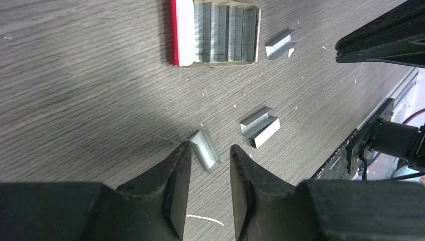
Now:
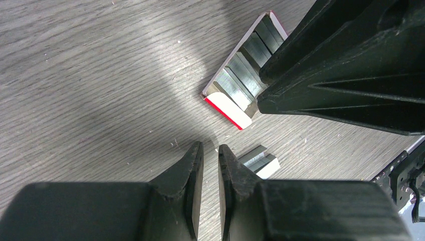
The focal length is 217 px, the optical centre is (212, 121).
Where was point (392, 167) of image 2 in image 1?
[348, 141]
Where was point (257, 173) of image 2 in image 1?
[264, 131]
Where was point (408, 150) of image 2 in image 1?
[358, 128]
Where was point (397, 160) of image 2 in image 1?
[351, 135]
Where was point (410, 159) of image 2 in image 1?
[359, 135]
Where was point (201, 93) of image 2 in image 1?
moved
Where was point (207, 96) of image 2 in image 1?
moved
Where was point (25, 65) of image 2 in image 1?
out of view
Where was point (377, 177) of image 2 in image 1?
[338, 149]
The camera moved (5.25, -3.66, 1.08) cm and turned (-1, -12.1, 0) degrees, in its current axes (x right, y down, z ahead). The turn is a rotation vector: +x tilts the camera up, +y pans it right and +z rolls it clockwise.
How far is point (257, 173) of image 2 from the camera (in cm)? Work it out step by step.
Same point in image 1: (264, 131)
Lens distortion: small
With the camera's turn undone = (264, 131) rotated by (1, 12.1, 0) degrees = (316, 128)
Parallax in x = 316 − 257 = 59 px
Pixels from centre = 316 − 212 = 104 px
Depth = (focal length × move right − pixels from centre × move ahead) ÷ parallax = (217 × 5.25 − 104 × 1.08) ÷ 59 = (1139.25 − 112.32) ÷ 59 = 1026.93 ÷ 59 = 17.4 cm
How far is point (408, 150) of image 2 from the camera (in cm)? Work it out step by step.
Same point in image 1: (358, 128)
Lens distortion: small
With the camera's turn undone = (358, 128) rotated by (1, 12.1, 0) degrees = (437, 125)
Parallax in x = 437 − 408 = 29 px
Pixels from centre = 437 − 212 = 225 px
Depth = (focal length × move right − pixels from centre × move ahead) ÷ parallax = (217 × 5.25 − 225 × 1.08) ÷ 29 = (1139.25 − 243) ÷ 29 = 896.25 ÷ 29 = 30.9 cm
